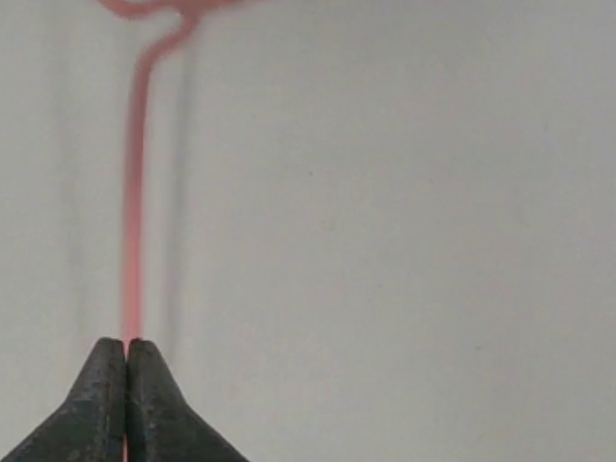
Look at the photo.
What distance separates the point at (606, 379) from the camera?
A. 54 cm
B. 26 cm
B.

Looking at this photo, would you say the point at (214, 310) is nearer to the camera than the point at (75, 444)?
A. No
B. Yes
A.

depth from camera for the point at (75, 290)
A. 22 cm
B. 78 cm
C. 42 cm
A.

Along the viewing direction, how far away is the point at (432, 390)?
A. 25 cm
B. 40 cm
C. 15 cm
A.

